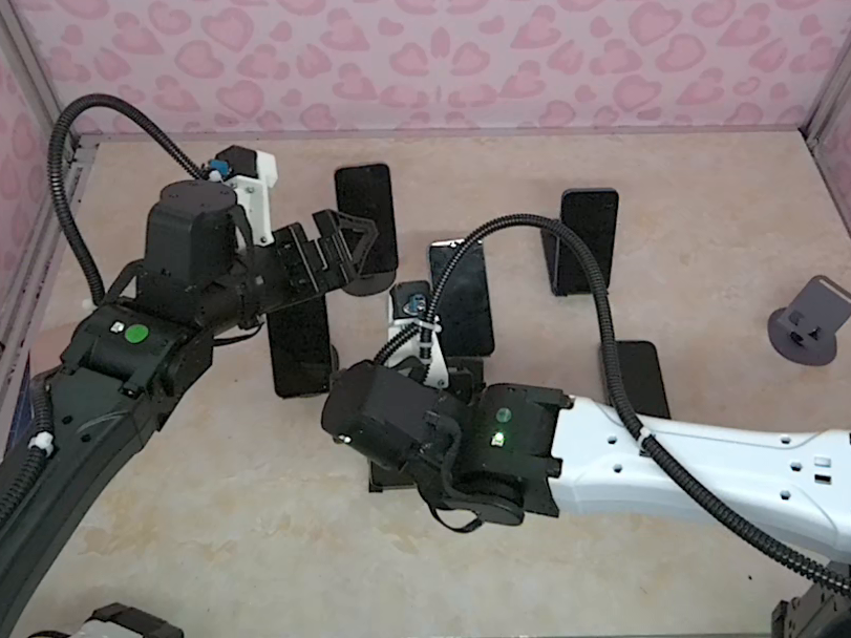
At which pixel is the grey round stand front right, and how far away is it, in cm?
(805, 332), 95.7 cm
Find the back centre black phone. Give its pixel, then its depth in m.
(365, 189), 0.972 m
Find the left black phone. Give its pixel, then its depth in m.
(299, 340), 0.909 m
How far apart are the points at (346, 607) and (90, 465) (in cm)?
43.4
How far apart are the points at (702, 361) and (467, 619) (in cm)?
42.5
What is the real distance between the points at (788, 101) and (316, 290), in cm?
92.2
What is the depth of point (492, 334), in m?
0.961
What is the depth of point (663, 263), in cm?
108.1
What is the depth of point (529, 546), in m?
0.844
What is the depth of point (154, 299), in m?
0.573
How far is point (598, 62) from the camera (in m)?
1.174
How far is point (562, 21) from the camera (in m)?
1.111
